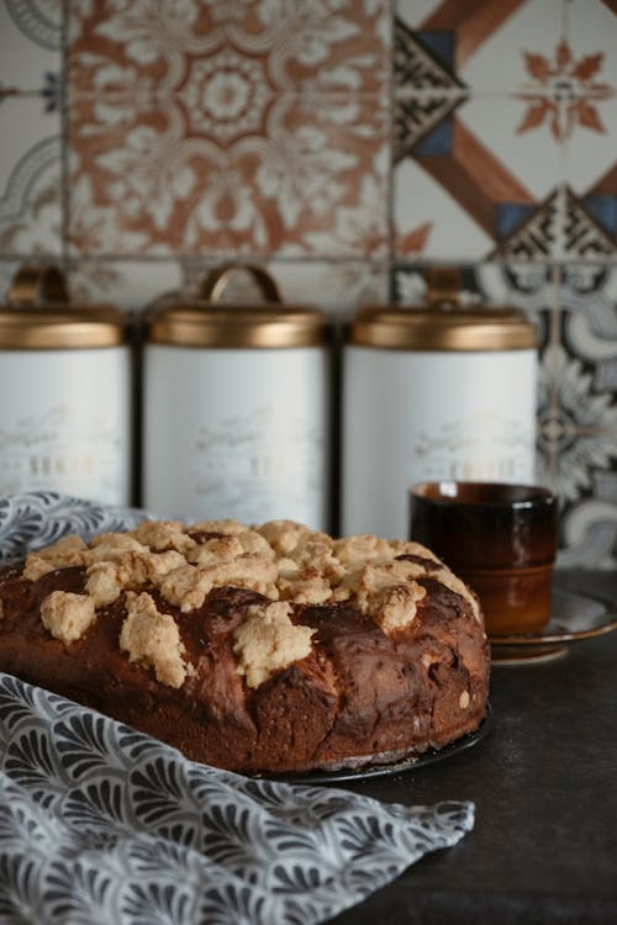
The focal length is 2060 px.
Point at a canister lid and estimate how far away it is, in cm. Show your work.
Position in the image: (442, 324)
Edge pixels: (353, 322), (533, 327)
Size in pixels = sqrt((533 - 353)**2 + (327 - 322)**2) = 180 px
True size ~ 10.5 cm
Distance from the camera = focal length * true size / size in pixels = 2060 * 10.5 / 180 = 120.2 cm
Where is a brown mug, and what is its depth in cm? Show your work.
Position in the image: (492, 545)
Edge pixels: (439, 481), (549, 617)
Size in pixels = sqrt((549 - 439)**2 + (617 - 481)**2) = 175 px
True size ~ 8.8 cm
Distance from the camera = focal length * true size / size in pixels = 2060 * 8.8 / 175 = 103.6 cm
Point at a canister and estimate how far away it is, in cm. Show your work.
Position in the image: (432, 401)
Edge pixels: (348, 532), (496, 307)
Size in pixels = sqrt((496 - 348)**2 + (532 - 307)**2) = 269 px
True size ~ 15.7 cm
Distance from the camera = focal length * true size / size in pixels = 2060 * 15.7 / 269 = 120.2 cm
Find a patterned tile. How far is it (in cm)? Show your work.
Position in the image: (230, 179)
Edge pixels: (72, 181), (385, 179)
Size in pixels = sqrt((385 - 72)**2 + (181 - 179)**2) = 313 px
True size ~ 19.8 cm
Distance from the camera = focal length * true size / size in pixels = 2060 * 19.8 / 313 = 130.3 cm
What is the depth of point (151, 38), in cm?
128.1
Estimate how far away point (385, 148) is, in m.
1.29
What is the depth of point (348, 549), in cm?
96.3
